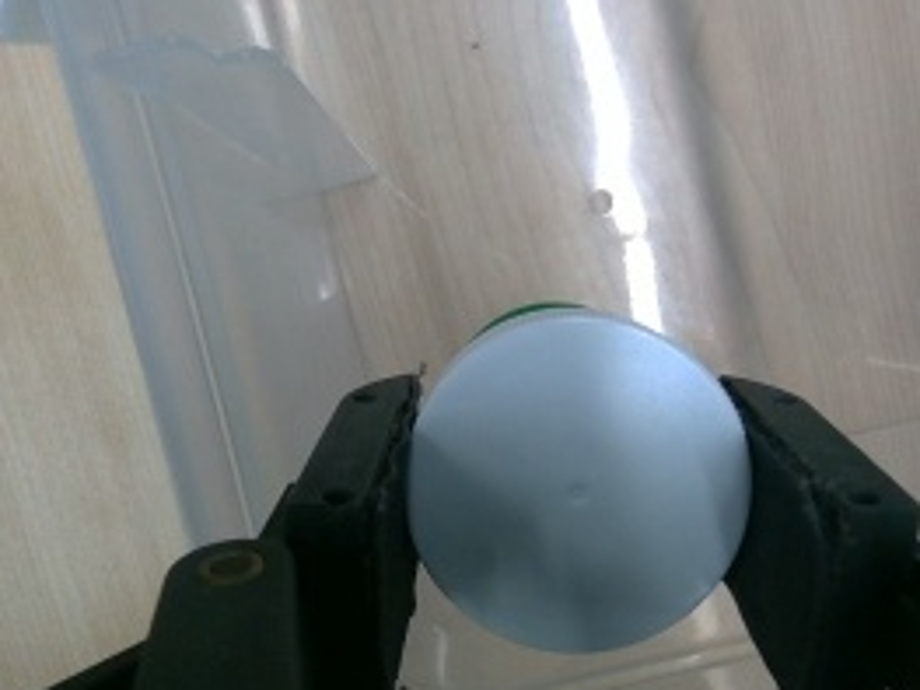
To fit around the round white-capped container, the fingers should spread 1.5 inches.
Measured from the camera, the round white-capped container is 3.3 inches away.
